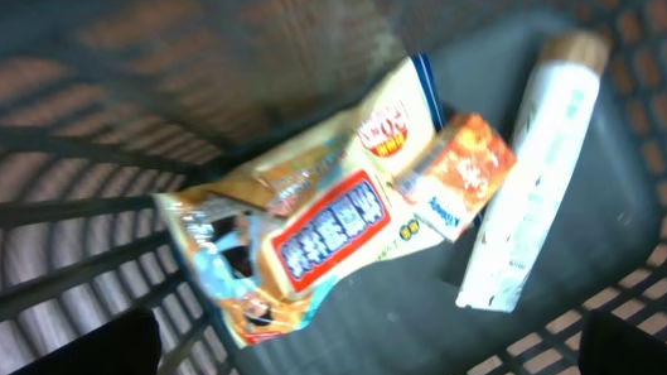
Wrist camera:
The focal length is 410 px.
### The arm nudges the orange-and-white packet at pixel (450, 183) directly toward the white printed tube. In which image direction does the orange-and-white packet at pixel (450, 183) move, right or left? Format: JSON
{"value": "right"}

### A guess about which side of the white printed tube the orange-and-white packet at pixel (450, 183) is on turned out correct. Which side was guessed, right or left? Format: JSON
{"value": "left"}

